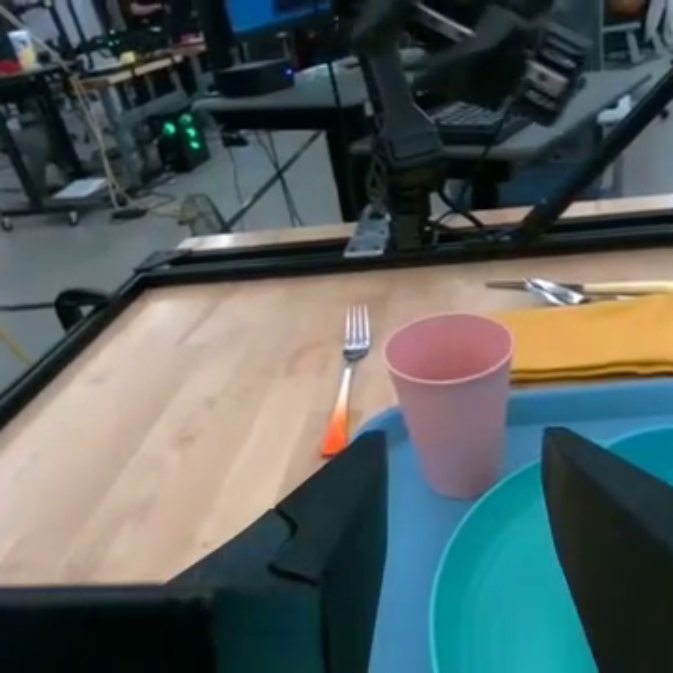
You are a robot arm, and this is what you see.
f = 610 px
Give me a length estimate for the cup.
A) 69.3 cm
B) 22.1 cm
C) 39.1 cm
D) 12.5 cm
D
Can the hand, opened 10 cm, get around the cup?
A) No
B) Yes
B
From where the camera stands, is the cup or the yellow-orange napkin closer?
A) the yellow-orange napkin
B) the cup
B
